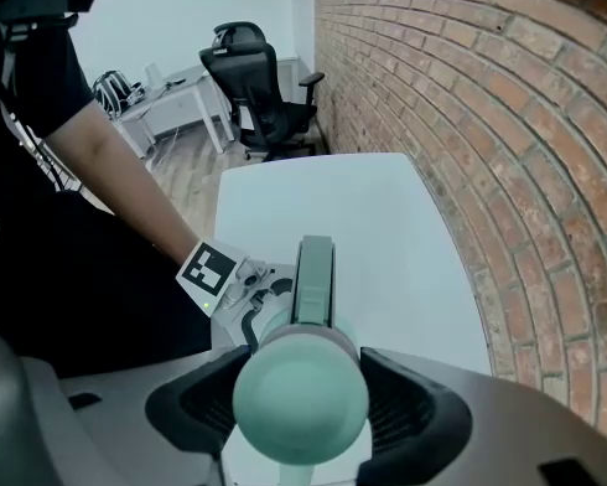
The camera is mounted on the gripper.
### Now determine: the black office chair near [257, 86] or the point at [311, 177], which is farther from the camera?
The black office chair near [257, 86].

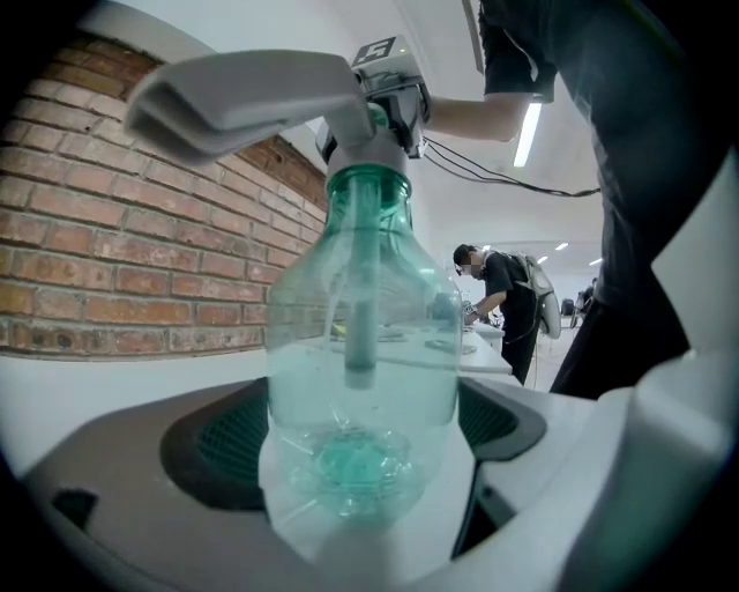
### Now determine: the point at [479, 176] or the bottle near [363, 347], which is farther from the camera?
The point at [479, 176].

